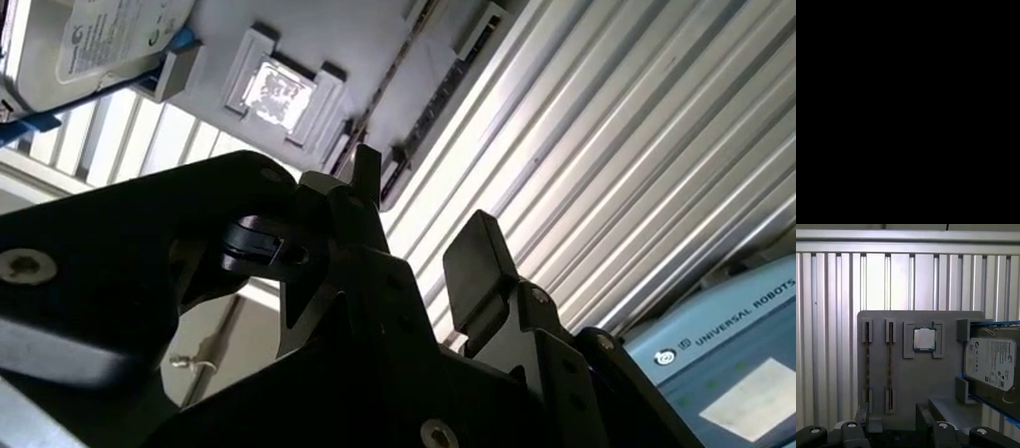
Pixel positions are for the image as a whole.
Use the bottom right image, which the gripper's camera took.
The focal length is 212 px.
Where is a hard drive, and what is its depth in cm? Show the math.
Position in the image: (998, 368)
Edge pixels: (1005, 326), (1005, 414)
Size in the image = 414 − 326 = 88 px
Real size ≈ 10.0 cm
Depth = focal length × real size / size in the image = 212 × 10.0 / 88 = 24.1 cm
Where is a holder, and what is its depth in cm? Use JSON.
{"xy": [920, 378], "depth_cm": 34.2}
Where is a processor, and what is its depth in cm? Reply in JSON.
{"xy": [923, 339], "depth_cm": 32.7}
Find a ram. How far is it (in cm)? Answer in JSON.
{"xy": [889, 368], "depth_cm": 33.8}
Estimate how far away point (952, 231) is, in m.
0.34
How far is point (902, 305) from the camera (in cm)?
34.1
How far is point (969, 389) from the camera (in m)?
0.32
